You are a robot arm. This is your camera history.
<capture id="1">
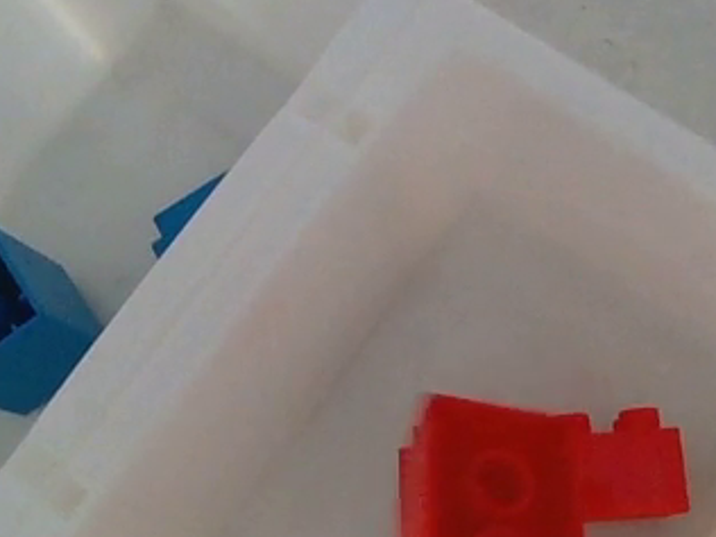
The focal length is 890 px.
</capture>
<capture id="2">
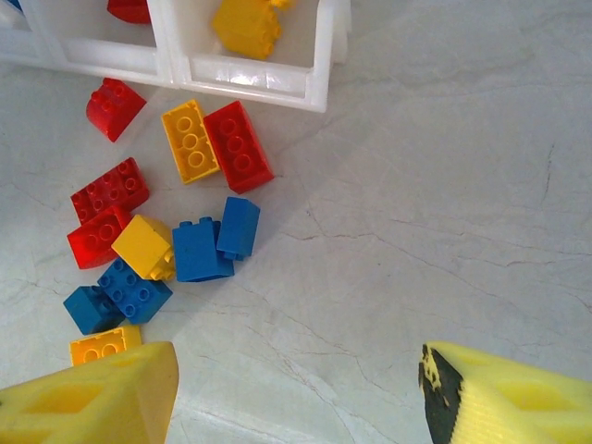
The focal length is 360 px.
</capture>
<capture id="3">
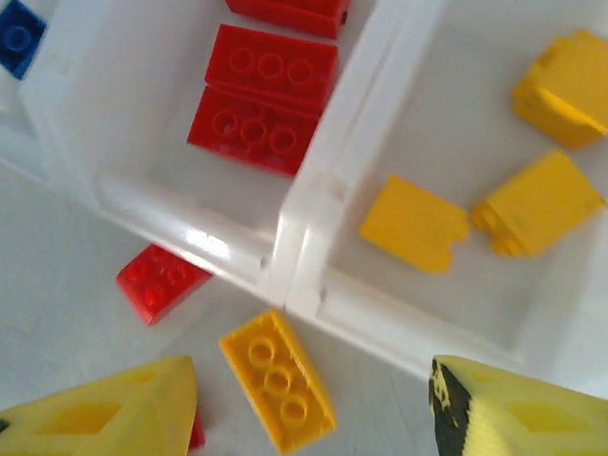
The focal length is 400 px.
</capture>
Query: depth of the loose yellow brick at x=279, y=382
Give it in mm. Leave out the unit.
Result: 199
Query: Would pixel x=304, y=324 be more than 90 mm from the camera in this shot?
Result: yes
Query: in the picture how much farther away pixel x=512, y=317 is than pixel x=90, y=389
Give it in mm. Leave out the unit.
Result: 126
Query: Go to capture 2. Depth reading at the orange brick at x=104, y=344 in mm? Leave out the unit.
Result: 271
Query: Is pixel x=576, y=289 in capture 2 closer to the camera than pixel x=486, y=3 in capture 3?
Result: no
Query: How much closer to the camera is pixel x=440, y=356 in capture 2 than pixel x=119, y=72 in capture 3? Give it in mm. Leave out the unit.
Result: 99
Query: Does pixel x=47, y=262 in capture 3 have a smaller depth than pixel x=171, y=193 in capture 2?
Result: yes
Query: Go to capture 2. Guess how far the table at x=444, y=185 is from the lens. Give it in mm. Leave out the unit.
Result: 258
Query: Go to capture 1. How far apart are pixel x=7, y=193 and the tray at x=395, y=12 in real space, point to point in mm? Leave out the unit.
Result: 151
